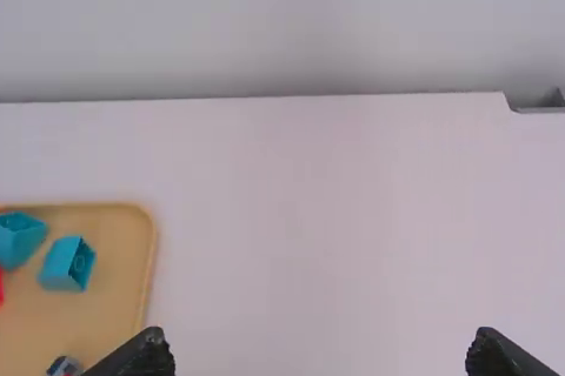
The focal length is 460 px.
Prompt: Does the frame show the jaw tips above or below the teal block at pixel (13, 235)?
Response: below

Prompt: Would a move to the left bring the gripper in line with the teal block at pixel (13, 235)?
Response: yes

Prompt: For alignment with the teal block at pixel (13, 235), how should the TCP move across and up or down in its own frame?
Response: 22.4 centimeters to the left, 10.9 centimeters down

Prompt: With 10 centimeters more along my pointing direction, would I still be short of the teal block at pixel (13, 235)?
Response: yes

